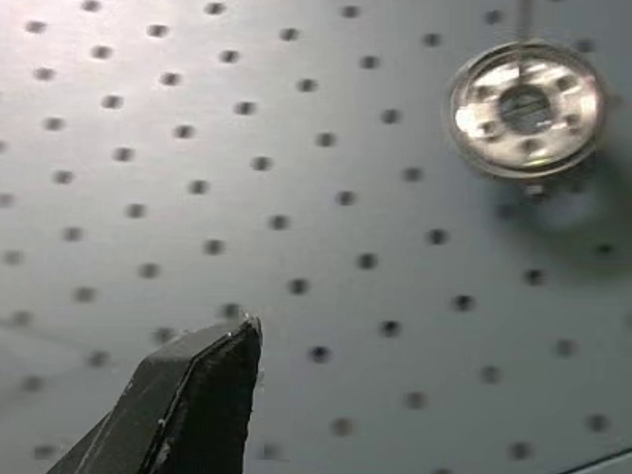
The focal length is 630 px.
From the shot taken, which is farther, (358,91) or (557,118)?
(358,91)

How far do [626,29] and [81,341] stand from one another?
0.792 ft

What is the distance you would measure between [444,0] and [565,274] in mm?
126

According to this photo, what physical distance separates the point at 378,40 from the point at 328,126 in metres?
0.043

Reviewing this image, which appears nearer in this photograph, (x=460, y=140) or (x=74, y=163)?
(x=460, y=140)

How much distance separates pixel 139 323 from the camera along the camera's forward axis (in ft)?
0.795

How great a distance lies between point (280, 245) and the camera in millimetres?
241

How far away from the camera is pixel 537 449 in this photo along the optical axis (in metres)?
0.194

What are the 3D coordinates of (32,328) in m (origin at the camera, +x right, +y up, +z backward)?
(-0.109, -0.036, -0.254)

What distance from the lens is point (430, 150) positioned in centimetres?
23.9

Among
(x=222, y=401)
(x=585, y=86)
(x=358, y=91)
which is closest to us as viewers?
(x=222, y=401)

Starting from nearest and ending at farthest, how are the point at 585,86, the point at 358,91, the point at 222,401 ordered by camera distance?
the point at 222,401, the point at 585,86, the point at 358,91

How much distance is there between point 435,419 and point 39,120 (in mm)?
206

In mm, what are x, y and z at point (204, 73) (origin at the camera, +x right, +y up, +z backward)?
(-45, 68, -274)

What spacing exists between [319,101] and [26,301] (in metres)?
0.140

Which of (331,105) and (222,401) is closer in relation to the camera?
(222,401)

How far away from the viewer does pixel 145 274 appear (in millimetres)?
249

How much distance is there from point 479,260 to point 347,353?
0.058 metres

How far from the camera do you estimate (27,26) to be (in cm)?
30.4

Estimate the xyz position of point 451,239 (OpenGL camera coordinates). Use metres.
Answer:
(0.049, -0.001, -0.225)

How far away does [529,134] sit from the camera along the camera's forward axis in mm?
210

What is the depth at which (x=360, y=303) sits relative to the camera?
0.226 metres

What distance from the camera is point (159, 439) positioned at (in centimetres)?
6.8
